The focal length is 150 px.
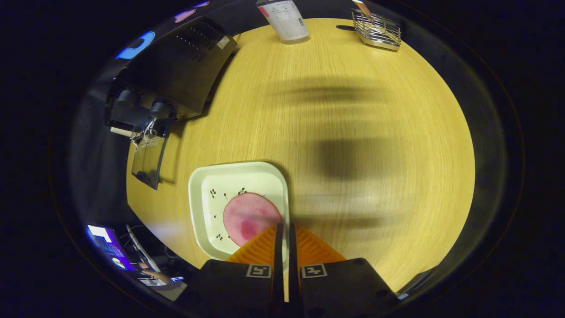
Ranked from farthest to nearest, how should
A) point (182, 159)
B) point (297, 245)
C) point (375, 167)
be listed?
1. point (182, 159)
2. point (375, 167)
3. point (297, 245)

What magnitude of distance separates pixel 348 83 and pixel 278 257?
21.6 centimetres

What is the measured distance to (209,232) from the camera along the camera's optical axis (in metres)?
0.180

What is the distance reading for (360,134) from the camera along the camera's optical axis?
0.449 ft

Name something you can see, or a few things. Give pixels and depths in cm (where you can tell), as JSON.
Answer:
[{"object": "lit screen", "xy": [108, 249]}, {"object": "white square plate", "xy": [213, 210], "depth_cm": 18.3}, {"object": "wire basket", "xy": [376, 31]}, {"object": "black toaster oven", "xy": [181, 65]}, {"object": "yellow wooden table", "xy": [354, 133], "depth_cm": 13.9}, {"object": "labelled white container", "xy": [285, 19]}]

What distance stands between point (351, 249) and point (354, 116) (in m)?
0.164

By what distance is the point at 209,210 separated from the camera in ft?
0.611

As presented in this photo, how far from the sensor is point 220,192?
0.183m

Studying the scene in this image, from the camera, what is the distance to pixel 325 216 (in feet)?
0.445

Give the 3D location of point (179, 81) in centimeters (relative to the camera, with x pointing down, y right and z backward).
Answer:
(-13.3, -15.1, -14.7)

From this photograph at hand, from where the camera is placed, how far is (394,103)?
125mm

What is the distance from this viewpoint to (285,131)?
16.7 centimetres

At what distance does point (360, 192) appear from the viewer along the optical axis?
0.127 m

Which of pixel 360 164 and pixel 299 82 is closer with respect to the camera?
pixel 360 164

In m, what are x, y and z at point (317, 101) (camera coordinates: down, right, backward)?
(-0.078, 0.041, -0.160)

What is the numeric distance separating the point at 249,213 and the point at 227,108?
177 mm

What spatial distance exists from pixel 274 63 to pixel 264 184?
220 mm

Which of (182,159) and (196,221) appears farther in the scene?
(182,159)
